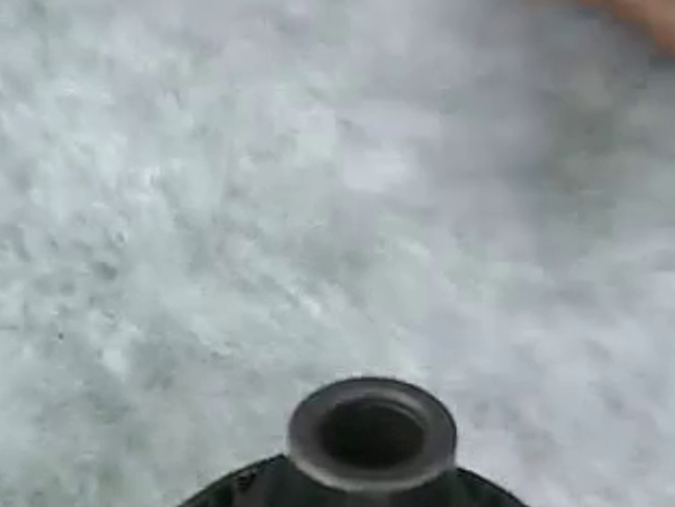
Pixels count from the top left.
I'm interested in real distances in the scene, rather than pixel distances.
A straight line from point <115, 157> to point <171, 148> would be 0.010m long.
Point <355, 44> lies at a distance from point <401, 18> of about 0.009m.
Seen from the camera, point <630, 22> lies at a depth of 0.156m.
